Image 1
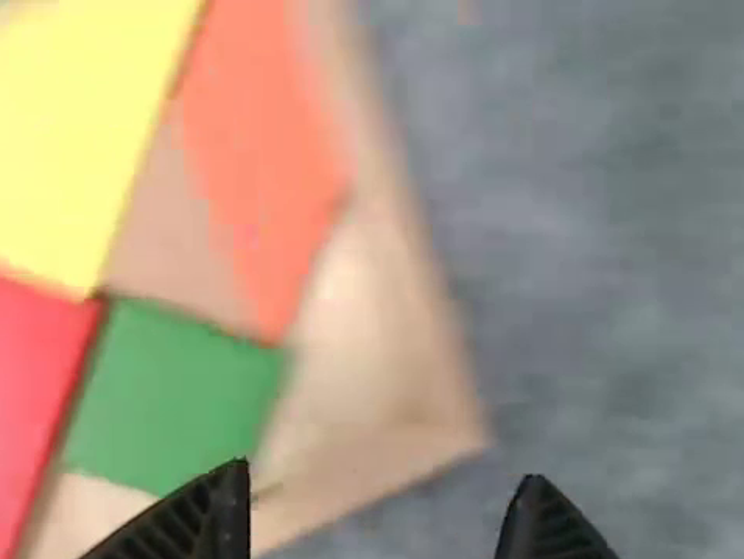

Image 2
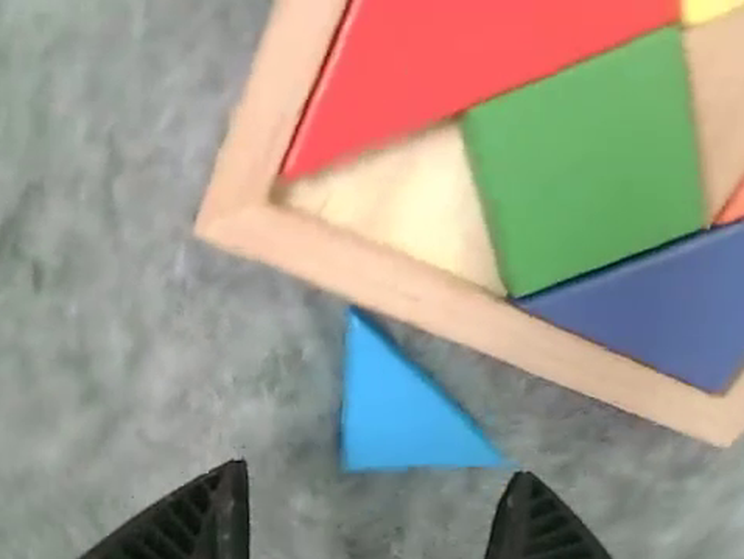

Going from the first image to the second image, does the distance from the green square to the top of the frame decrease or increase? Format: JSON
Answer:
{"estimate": "decrease"}
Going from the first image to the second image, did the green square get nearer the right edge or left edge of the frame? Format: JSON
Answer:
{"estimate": "right edge"}
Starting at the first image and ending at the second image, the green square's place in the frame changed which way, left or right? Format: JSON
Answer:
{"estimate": "right"}
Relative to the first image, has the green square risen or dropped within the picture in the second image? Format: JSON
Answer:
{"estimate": "risen"}
